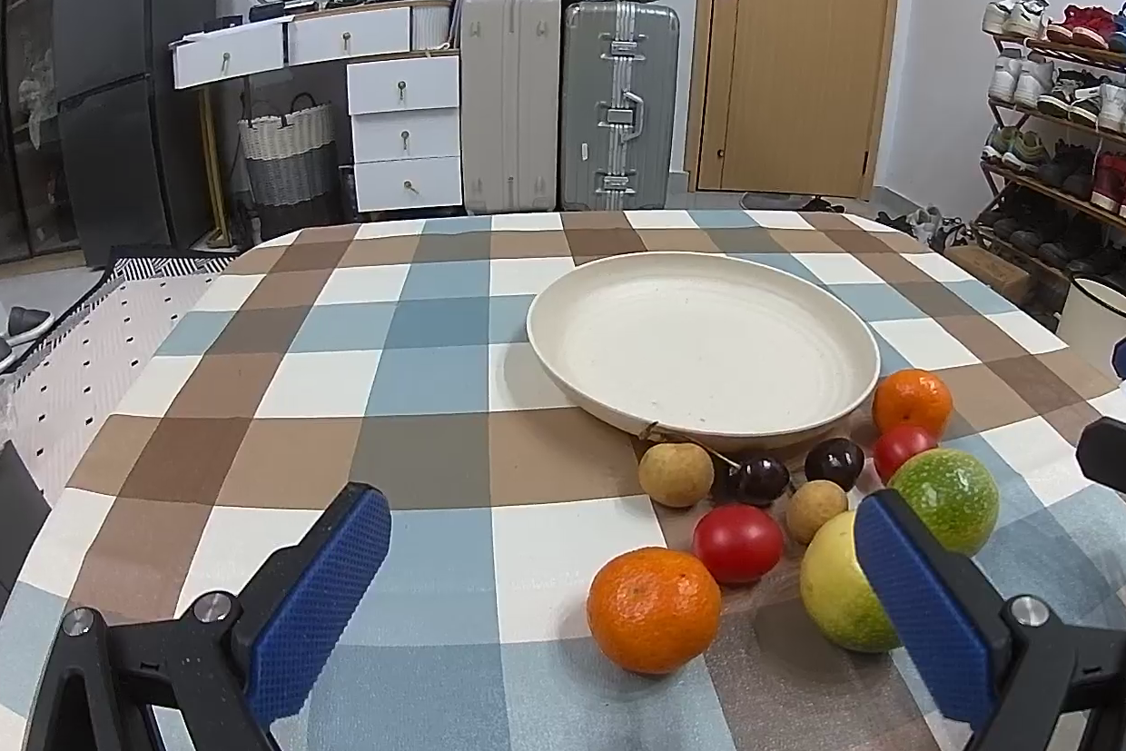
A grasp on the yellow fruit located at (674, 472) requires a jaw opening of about 3.6 centimeters.
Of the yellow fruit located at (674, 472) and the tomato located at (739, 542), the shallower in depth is the tomato.
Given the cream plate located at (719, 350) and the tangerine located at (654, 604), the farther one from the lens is the cream plate.
